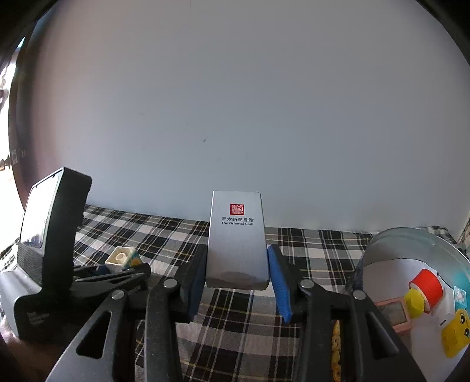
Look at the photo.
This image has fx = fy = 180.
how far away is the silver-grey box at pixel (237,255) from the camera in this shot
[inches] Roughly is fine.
about 4 inches
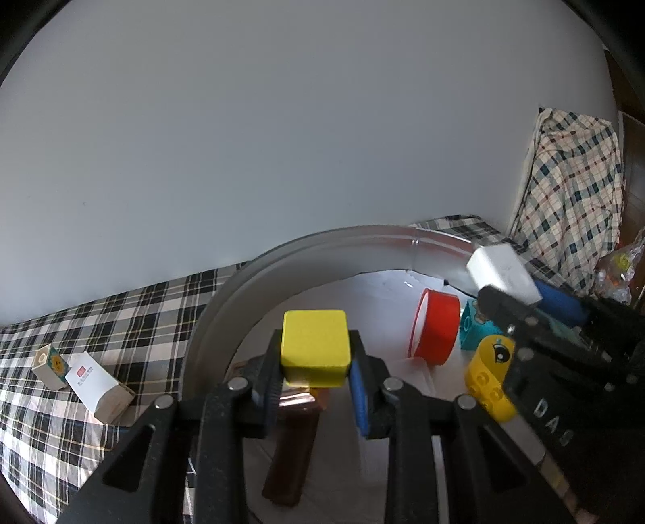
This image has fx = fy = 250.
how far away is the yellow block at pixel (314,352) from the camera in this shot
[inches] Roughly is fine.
about 4 inches
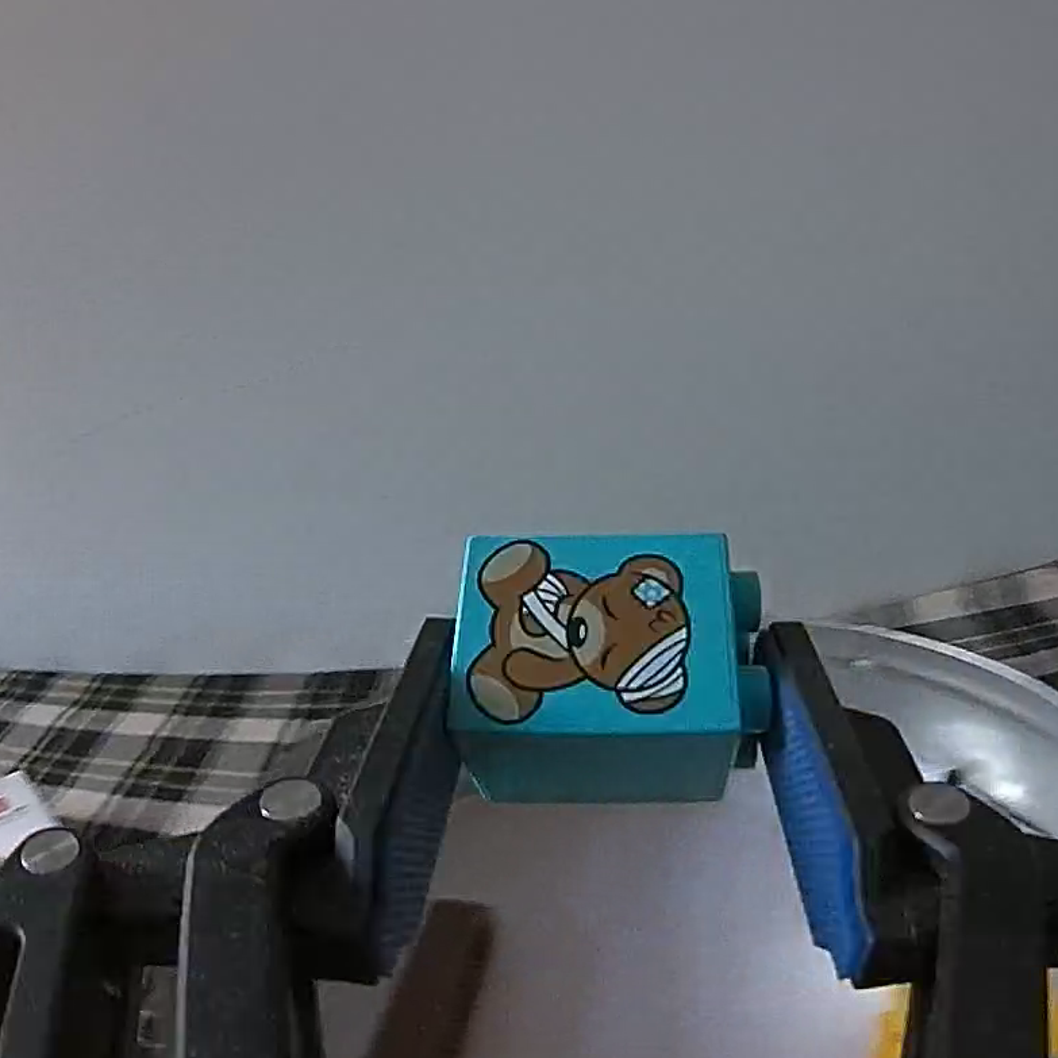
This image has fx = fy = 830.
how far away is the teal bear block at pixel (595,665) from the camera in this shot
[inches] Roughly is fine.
about 4 inches
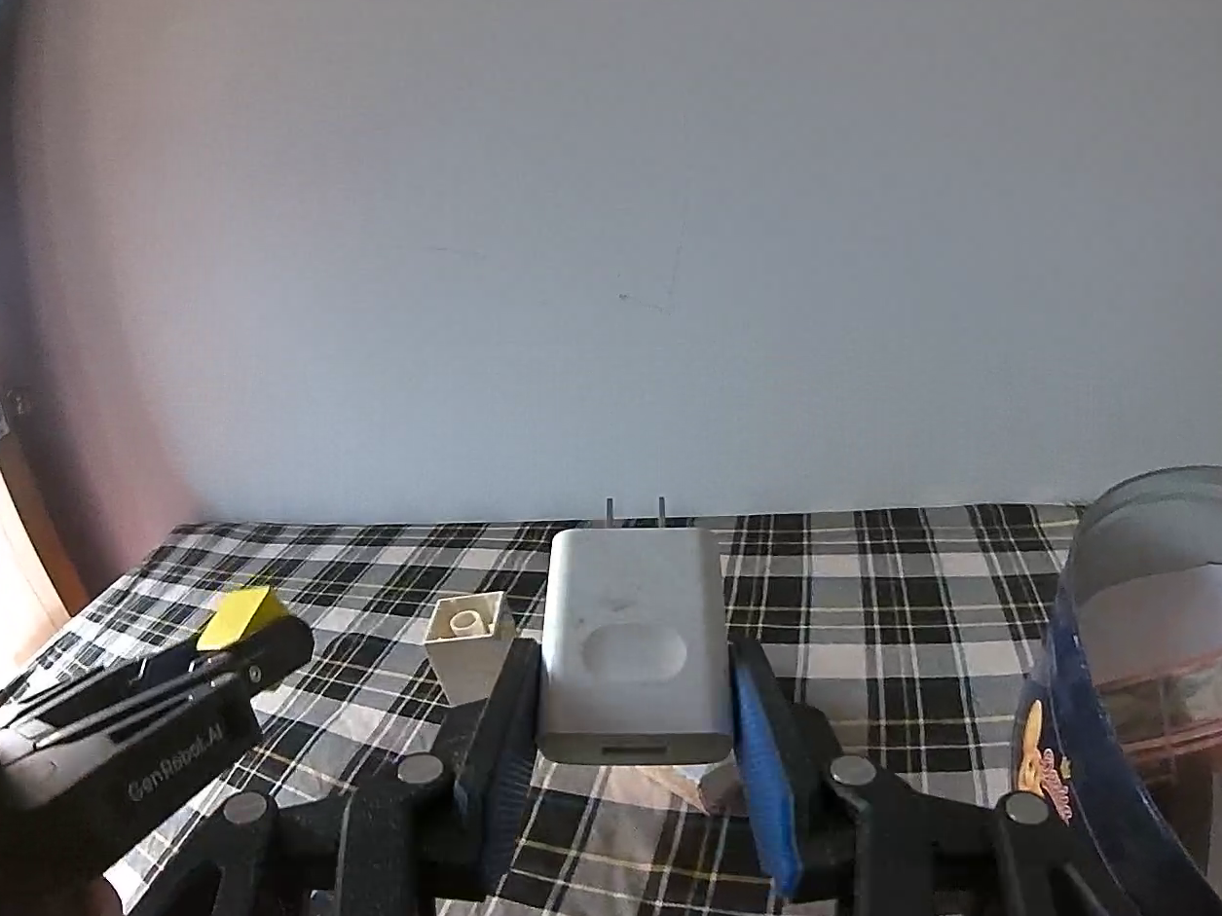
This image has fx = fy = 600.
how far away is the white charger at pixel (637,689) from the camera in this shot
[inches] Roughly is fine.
about 4 inches
